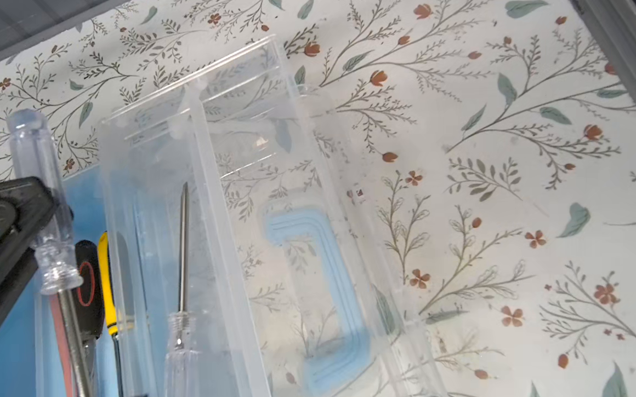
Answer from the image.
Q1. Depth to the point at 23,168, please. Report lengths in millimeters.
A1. The camera is 144 millimeters from the point at 23,168.

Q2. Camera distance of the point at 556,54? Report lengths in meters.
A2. Somewhere near 0.317 meters.

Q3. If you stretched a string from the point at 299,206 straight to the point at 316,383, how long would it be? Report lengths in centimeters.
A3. Looks like 13.2 centimeters.

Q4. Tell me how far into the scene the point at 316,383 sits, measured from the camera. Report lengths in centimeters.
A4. The point at 316,383 sits about 27.0 centimeters away.

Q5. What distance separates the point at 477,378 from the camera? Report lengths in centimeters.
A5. It's about 25.4 centimeters away.

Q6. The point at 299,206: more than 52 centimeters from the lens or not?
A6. nope

